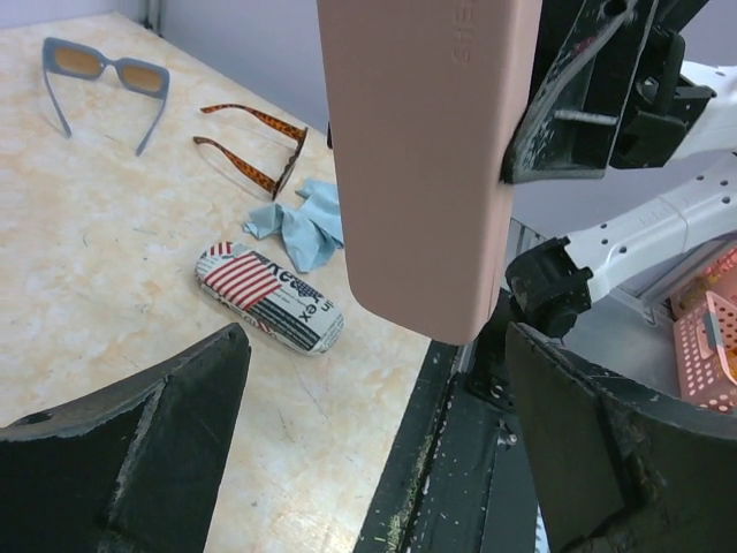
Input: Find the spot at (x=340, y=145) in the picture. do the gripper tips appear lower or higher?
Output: Lower
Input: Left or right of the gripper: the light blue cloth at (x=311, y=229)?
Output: Left
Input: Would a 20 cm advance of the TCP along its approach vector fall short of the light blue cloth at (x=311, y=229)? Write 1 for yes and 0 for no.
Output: 1
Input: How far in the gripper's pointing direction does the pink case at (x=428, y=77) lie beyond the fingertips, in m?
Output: 0.054 m
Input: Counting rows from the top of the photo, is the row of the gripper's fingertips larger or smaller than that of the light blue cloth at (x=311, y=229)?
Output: Larger
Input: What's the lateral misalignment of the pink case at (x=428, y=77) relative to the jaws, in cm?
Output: 1.5 cm to the right
